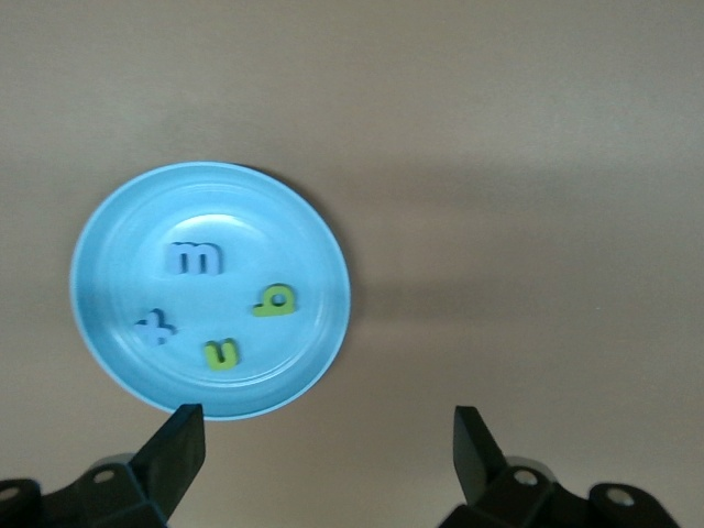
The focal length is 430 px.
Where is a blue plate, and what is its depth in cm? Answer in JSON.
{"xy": [211, 281], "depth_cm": 32.9}
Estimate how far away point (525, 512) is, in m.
0.091
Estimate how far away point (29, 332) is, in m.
0.332
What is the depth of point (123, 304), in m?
0.326
